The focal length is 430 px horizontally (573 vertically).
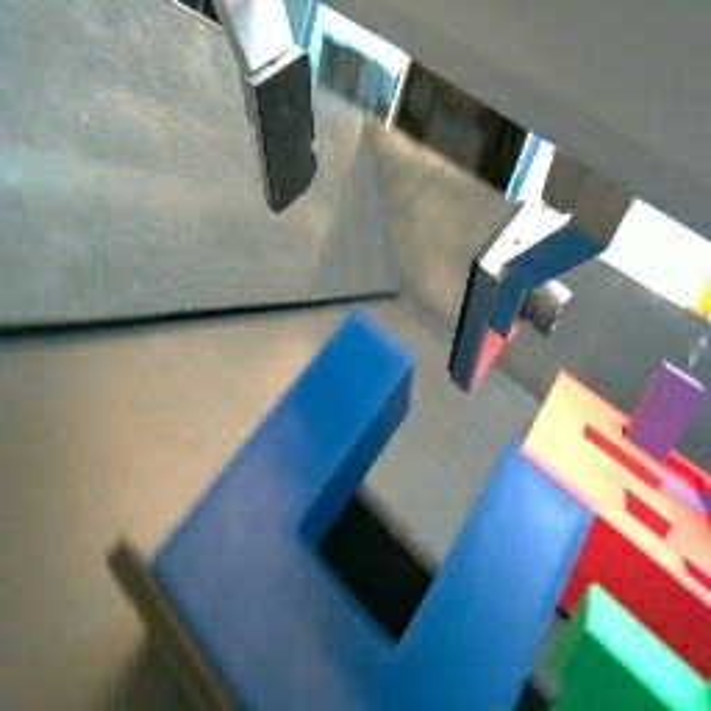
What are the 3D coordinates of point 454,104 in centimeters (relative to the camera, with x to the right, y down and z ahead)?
(45.5, -80.4, 184.1)

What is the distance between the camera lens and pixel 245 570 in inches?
5.19

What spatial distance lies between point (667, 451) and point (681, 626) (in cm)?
17.0

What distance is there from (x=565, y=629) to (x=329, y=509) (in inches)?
5.47

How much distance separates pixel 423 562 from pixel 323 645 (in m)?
0.05

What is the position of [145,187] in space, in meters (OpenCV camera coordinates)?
(-0.143, -0.089, 0.305)

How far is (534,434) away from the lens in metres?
0.28

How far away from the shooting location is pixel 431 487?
11.74 inches

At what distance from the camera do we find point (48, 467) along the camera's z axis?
0.18 m

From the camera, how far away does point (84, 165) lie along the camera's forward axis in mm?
272

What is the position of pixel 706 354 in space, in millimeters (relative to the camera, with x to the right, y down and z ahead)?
(387, -1, 463)

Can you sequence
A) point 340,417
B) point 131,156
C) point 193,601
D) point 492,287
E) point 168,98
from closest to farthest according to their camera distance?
1. point 492,287
2. point 193,601
3. point 340,417
4. point 131,156
5. point 168,98

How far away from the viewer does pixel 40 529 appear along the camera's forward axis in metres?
0.16

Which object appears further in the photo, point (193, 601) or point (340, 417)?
point (340, 417)

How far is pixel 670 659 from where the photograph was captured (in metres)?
0.19

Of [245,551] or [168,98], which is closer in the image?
[245,551]

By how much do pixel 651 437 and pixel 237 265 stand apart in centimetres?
36.7

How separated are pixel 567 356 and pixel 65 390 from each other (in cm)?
51.0

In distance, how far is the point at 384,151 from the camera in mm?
622

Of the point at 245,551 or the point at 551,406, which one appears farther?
the point at 551,406

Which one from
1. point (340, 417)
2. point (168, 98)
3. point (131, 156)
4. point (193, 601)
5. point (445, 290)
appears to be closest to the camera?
point (193, 601)

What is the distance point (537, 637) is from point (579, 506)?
34mm

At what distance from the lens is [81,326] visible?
26.1 cm
